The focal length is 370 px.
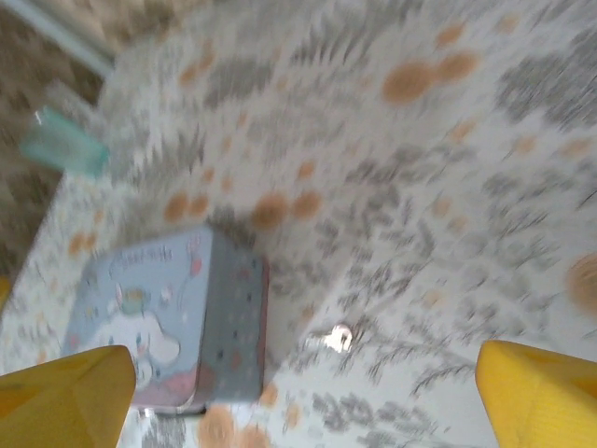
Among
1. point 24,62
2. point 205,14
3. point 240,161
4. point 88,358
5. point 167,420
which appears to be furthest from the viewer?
point 24,62

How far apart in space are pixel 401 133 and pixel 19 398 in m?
0.297

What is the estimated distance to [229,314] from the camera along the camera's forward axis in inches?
10.65

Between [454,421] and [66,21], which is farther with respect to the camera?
[66,21]

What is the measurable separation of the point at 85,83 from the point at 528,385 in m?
0.909

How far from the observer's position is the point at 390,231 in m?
0.282

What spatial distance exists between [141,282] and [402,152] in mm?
240

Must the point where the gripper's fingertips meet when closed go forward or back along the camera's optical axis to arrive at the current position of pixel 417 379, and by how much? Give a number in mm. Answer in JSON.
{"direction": "forward", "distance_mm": 139}

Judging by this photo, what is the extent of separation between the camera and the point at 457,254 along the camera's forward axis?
0.249 meters

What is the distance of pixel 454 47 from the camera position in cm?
31.3

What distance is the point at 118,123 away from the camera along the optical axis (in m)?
0.622

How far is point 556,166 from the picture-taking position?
9.30 inches

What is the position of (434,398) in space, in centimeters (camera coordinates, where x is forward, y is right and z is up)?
(22.4, 8.3, -10.8)

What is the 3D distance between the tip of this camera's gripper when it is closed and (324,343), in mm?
191

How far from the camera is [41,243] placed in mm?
604

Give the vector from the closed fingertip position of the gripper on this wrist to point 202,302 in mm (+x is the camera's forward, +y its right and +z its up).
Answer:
(159, -69, -20)

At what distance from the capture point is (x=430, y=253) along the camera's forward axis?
25.9cm

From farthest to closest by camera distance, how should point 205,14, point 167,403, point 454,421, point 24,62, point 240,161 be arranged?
point 24,62
point 205,14
point 240,161
point 167,403
point 454,421

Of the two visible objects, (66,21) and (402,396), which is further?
(66,21)

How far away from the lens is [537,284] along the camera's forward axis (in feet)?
0.715

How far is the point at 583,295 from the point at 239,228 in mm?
279

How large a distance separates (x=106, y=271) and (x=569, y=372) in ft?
1.140

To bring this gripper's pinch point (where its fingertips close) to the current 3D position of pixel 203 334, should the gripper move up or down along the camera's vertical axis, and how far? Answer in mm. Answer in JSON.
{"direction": "down", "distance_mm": 39}

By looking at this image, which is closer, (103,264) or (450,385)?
(450,385)

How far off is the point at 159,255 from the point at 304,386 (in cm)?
15.5

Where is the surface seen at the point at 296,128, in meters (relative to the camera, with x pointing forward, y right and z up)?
(0.378, -0.005, 0.098)

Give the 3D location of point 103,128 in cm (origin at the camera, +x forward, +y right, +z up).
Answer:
(64.7, -35.3, 17.0)
